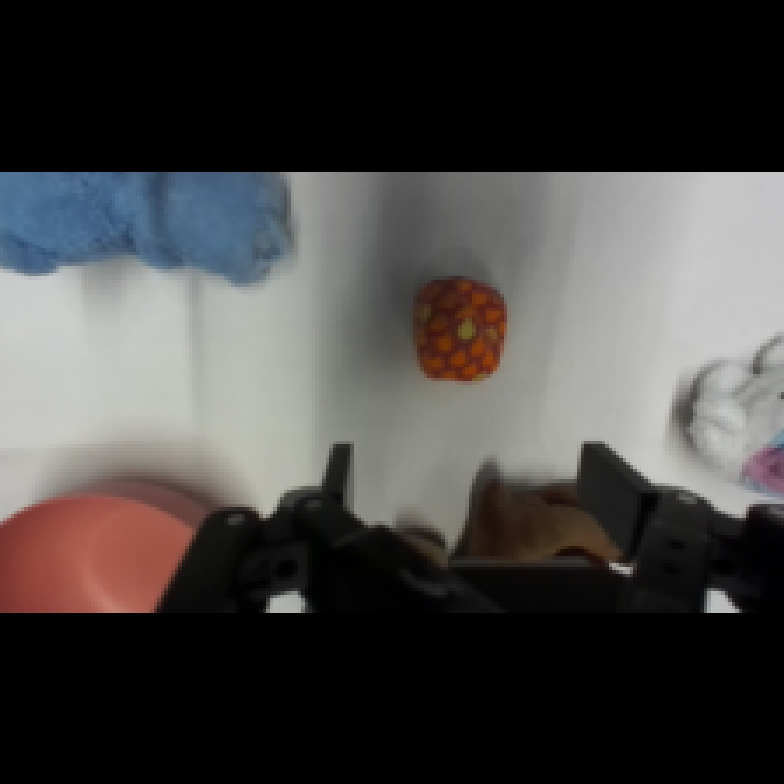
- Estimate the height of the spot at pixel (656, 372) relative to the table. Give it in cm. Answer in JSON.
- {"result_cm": 0.0}
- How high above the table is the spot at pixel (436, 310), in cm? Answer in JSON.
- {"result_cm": 5.2}
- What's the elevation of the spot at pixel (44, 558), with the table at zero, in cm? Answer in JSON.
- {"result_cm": 1.8}
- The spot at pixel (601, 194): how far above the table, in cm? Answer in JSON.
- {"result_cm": 0.0}
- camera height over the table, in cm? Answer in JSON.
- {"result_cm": 30.2}
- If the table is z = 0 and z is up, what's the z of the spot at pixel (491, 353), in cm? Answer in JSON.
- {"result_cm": 4.7}
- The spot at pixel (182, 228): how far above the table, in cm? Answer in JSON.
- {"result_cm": 4.9}
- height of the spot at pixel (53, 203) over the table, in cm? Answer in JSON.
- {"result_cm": 6.6}
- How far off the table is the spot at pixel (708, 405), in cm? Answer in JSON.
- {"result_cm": 2.0}
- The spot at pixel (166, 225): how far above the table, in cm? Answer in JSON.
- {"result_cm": 4.9}
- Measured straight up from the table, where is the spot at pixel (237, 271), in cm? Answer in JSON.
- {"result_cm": 3.9}
